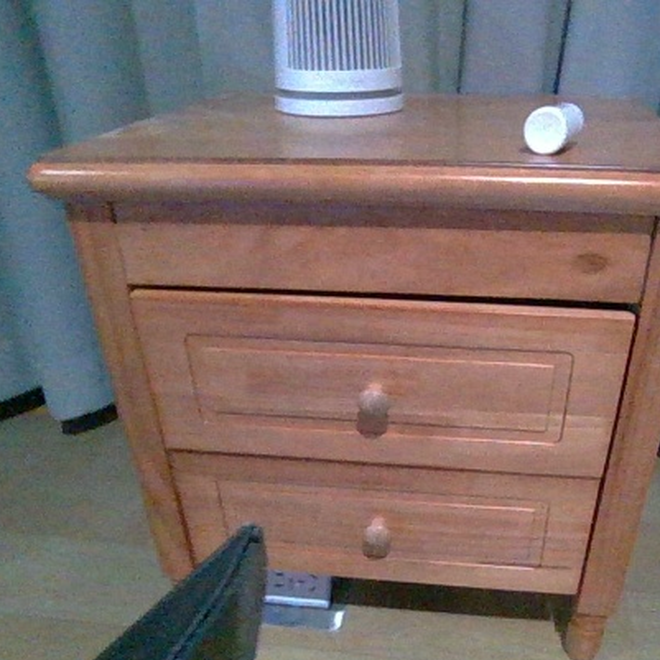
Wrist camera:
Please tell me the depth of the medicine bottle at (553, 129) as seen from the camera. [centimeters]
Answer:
43.8 centimeters
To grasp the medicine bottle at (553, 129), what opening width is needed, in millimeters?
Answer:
30 millimeters
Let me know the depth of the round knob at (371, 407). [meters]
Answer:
0.521 meters
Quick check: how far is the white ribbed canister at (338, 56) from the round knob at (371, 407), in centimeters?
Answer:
33.3 centimeters
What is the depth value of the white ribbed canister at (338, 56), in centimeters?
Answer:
59.9 centimeters
